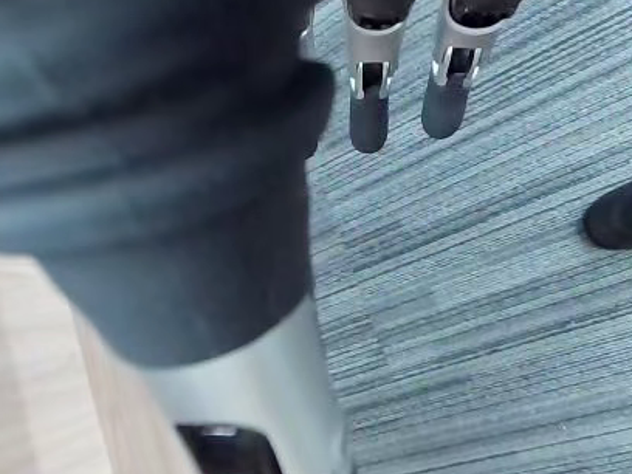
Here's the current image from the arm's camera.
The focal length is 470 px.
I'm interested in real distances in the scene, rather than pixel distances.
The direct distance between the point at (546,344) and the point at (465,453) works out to 0.168 m.
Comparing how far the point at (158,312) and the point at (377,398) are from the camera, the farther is the point at (377,398).
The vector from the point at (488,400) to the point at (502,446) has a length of 0.055 m.
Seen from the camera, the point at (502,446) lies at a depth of 0.563 m.
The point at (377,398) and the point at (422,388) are 0.065 m apart.
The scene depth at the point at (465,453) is 0.581 m.
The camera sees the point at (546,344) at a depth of 0.546 m.
